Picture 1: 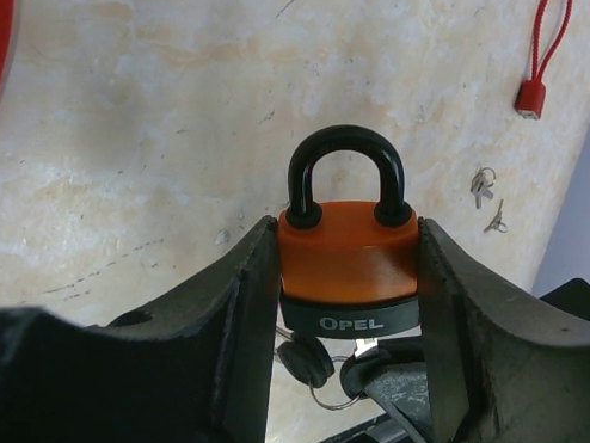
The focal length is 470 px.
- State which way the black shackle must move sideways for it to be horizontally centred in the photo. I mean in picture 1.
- Left
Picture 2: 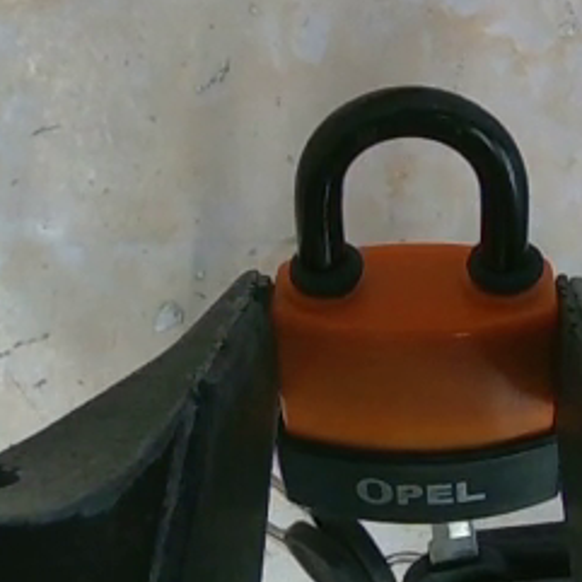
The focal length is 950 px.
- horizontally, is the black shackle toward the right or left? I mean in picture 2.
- Right
